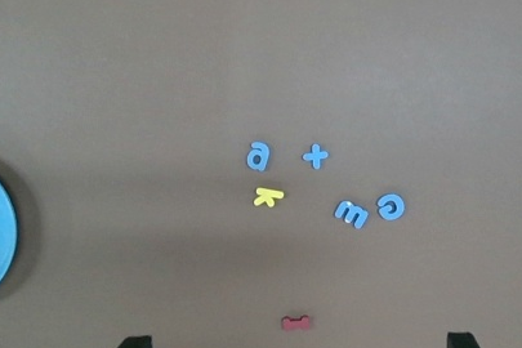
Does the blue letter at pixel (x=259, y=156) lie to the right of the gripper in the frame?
No

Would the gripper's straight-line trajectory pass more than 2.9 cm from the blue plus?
No

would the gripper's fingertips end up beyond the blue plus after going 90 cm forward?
Yes

